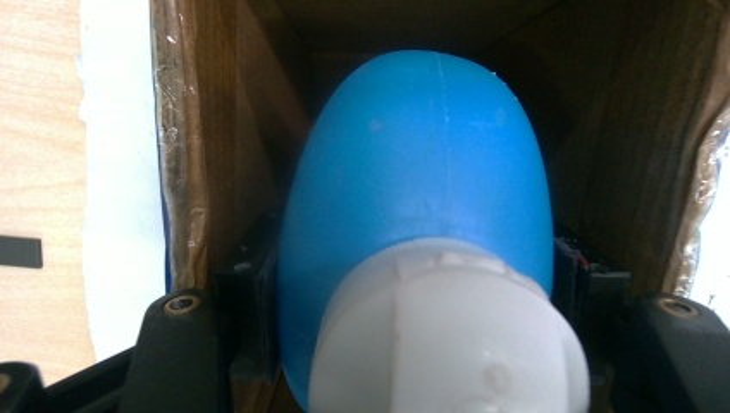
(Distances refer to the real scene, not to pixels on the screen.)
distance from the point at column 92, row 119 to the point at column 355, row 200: 9 inches
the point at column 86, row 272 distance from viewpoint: 10 inches
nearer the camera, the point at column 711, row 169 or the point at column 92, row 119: The point at column 711, row 169
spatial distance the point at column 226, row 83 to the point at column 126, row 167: 8 inches
